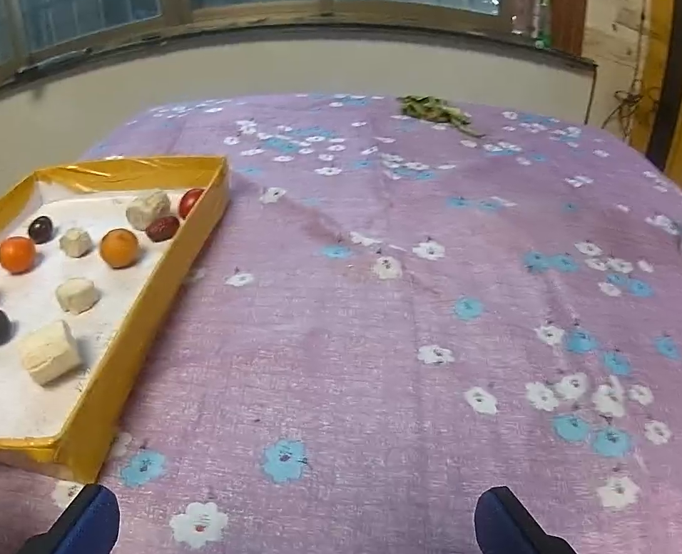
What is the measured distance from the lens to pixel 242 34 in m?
1.192

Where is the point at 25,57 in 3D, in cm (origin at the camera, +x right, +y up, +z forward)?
(-111.8, 90.9, 118.4)

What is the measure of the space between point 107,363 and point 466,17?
1525 millimetres

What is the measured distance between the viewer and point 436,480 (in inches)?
7.14

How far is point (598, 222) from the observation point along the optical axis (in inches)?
15.99

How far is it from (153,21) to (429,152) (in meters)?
1.253

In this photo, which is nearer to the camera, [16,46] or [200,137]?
[200,137]

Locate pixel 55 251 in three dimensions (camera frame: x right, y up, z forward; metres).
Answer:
(-0.246, 0.033, 0.325)

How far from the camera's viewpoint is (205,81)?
1257 mm

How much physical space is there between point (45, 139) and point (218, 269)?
1466mm

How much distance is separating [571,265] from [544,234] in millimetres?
45

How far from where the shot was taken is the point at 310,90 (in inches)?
51.26

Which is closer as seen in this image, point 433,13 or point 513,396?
point 513,396

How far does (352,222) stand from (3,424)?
0.294 meters

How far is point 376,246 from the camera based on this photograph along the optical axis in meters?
0.334

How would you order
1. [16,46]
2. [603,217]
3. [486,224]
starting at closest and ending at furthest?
[486,224], [603,217], [16,46]

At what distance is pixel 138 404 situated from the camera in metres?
0.209

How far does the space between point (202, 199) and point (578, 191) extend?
0.416 metres

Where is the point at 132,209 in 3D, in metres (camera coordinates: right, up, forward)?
(-0.172, 0.062, 0.338)

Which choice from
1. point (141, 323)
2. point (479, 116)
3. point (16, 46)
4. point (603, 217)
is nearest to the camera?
point (141, 323)

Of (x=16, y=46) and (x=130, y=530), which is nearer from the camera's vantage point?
(x=130, y=530)

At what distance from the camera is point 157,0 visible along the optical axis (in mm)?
1235

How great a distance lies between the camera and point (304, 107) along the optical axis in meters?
0.667
